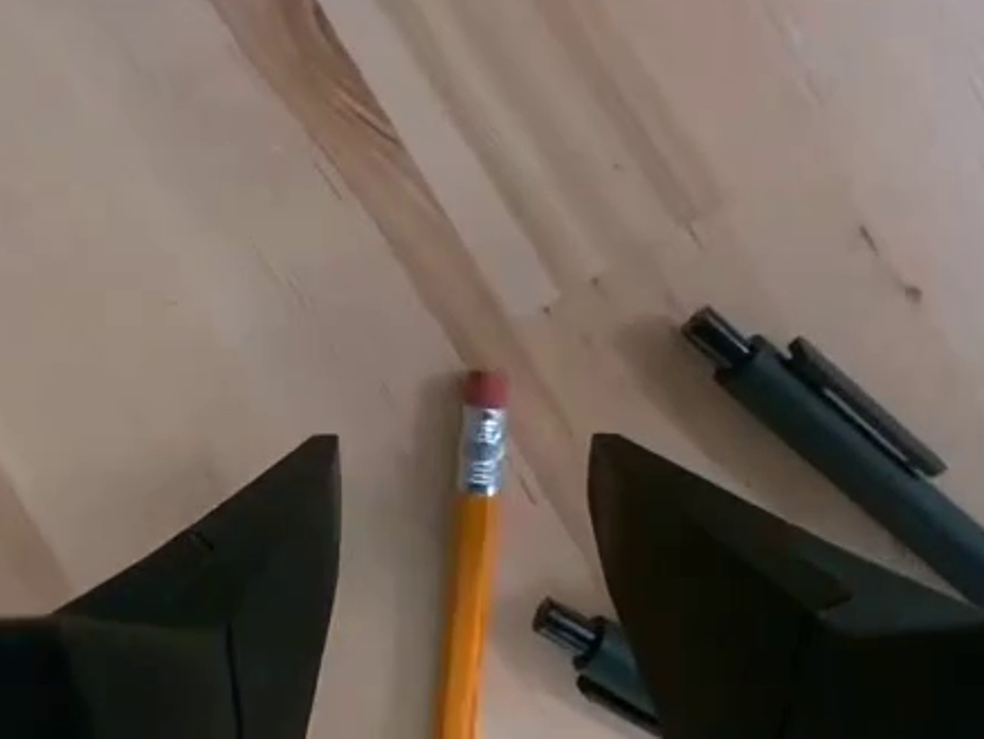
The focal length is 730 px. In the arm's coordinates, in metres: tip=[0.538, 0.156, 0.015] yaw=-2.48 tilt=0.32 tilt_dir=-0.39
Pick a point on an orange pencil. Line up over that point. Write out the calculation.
Orange pencil: pixel (466, 582)
Where the gripper would land: (482, 446)
Gap right in the image ≈ -0.002 m
Gap up in the image ≈ -0.022 m
Image right, in the arm's axes = (cos(yaw), sin(yaw)) = (cos(-2.48), sin(-2.48)) = (-0.789, -0.614)
Image up, in the arm's axes = (-sin(yaw), cos(yaw)) = (0.614, -0.789)
Move = gap right * image right + gap up * image up = -0.002 * (-0.789, -0.614) + (-0.022) * (0.614, -0.789) = (-0.012, 0.019) m
Target = tip + move = (0.538, 0.156) + (-0.012, 0.019) = (0.526, 0.175) m
Length of the move = sqrt((-0.012)^2 + 0.019^2) = 0.022 m
Lined up before the move (within 0.02 m)? 0.022 >= 0.02, so no
